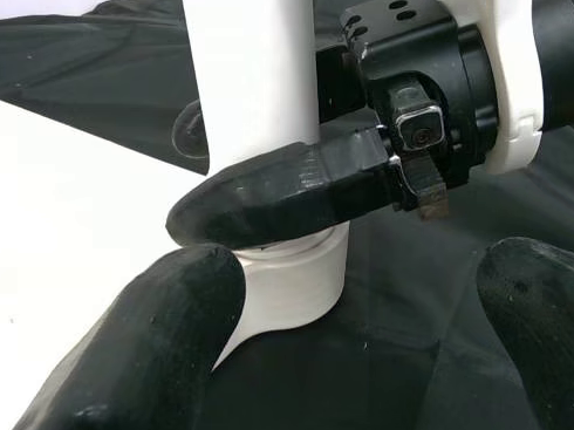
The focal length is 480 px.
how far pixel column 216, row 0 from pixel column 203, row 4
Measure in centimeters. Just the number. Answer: 0.4
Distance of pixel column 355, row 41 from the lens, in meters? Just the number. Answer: 0.134
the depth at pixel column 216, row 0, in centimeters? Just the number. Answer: 13.0
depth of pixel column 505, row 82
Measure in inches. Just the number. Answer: 4.7
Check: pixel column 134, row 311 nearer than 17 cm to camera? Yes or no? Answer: Yes.
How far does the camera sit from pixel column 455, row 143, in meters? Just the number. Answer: 0.128
